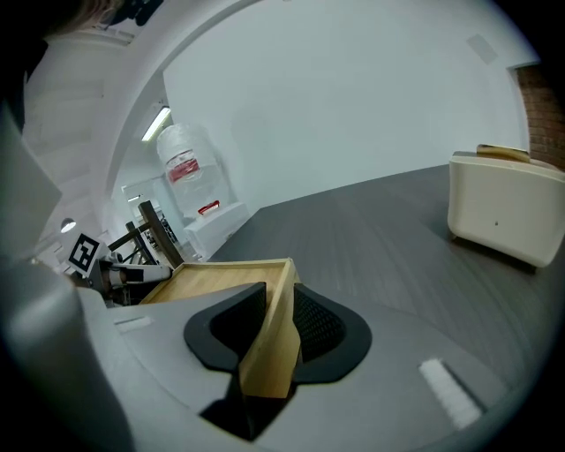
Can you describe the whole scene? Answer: A gripper with black fingertips is at the edge of a light wooden tray or box on a dark tabletop. A cream-coloured container sits on the right, and a large clear bottle with a red label stands at the back left. Behind the table is a plain white wall, with some brick showing at the far right.
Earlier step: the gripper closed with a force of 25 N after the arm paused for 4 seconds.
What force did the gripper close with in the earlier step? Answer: 25 N
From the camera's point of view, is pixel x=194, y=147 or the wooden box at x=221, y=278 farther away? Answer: pixel x=194, y=147
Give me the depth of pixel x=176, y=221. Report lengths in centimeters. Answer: 359.8 centimeters
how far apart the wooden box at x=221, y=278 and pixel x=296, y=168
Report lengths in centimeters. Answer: 58.6 centimeters
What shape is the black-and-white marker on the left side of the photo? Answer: Square
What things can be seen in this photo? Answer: A gripper, a wooden tray or box, a dark table, a cream container, a large clear bottle, a black-and-white marker, a white wall and some brick.
